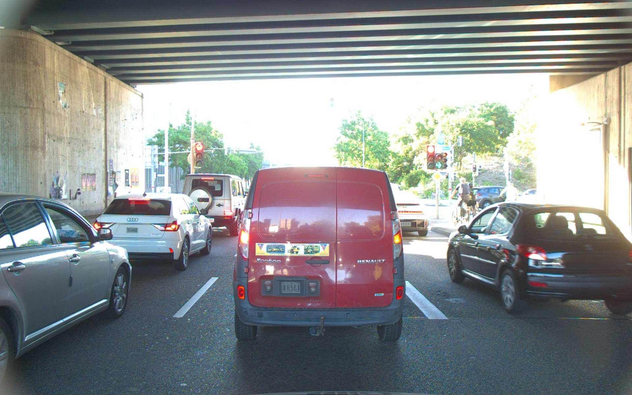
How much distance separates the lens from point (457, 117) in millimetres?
69078

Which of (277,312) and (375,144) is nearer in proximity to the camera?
(277,312)

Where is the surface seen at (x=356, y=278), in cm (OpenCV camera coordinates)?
(34, 76, 504)

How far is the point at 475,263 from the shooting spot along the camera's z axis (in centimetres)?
842

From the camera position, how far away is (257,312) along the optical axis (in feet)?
16.4

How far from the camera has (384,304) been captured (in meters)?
5.16

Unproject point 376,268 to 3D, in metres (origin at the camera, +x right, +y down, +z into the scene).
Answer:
(0.53, 0.68, 5.10)

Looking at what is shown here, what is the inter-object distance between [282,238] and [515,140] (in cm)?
5258

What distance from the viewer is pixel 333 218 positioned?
508cm

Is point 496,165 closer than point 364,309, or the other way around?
point 364,309

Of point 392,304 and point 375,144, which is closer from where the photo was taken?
point 392,304

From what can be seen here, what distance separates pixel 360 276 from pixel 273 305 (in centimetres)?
88

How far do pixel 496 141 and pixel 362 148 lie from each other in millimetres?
18478

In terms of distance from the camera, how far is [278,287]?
200 inches

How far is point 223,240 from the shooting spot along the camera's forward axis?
1610cm

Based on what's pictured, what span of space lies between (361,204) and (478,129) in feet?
223

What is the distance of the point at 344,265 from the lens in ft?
16.7

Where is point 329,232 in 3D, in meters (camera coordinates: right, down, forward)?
(0.08, 0.35, 5.09)

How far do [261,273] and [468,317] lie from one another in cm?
307

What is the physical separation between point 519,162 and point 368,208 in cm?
5561

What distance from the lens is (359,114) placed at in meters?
75.2
